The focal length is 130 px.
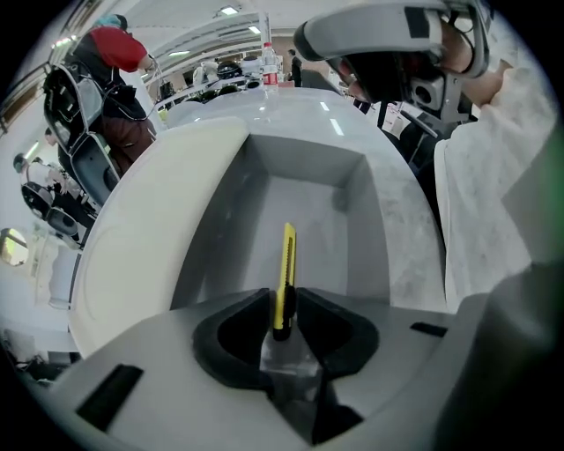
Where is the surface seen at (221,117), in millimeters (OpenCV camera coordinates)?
(-183, -329, 318)

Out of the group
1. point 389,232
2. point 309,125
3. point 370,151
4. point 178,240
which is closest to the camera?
point 178,240

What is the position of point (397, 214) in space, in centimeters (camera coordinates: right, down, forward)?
(15.6, -1.5, 14.6)

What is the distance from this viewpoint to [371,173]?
0.331 ft

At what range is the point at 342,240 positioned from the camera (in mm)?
129

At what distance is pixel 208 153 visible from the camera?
0.097 metres

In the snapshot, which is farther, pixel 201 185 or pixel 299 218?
pixel 299 218

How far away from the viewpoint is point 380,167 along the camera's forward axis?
189 mm

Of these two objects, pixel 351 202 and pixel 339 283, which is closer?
pixel 339 283

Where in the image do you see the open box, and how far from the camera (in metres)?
(303, 167), 0.150 metres

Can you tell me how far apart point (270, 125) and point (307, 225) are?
26.6 cm

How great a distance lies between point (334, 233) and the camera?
13.2 cm

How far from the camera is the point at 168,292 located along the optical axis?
0.175 ft

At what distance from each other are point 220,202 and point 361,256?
135mm

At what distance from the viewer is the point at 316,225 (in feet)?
0.450

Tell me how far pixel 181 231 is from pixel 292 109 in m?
0.431

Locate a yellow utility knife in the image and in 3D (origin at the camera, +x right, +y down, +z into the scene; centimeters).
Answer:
(286, 263), at (0.4, 3.3, 11.0)

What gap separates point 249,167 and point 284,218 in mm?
82

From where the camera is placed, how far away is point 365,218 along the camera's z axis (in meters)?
0.104
